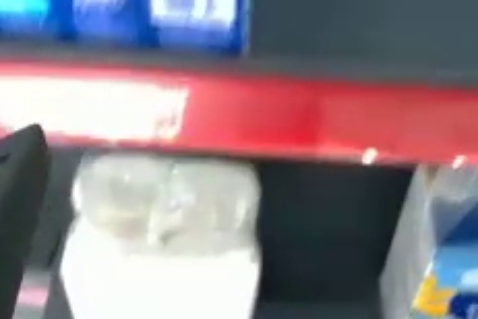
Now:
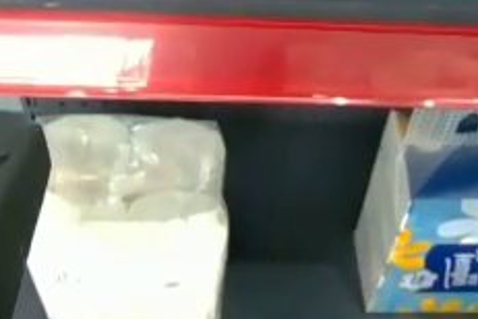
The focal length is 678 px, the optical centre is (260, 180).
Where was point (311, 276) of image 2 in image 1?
[337, 318]
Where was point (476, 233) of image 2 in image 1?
out of view
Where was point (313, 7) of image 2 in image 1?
[347, 71]
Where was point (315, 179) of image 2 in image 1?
[344, 223]
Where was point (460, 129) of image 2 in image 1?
out of view
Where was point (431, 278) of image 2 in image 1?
out of view
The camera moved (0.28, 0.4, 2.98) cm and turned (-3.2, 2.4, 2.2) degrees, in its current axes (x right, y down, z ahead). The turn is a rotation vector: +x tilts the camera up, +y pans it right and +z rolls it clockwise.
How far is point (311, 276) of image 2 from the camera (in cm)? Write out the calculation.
In image 1: (337, 318)
Lens distortion: small
With the camera's turn undone = (337, 318) rotated by (3.2, -2.4, -2.2) degrees = (312, 276)
Shift in x = 312 − 311 = 1 px, too small to triangulate
Estimated depth ≈ 72.7 cm
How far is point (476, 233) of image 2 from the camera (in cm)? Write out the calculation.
In image 1: out of view, so can't triangulate
Estimated depth ≈ 58.5 cm
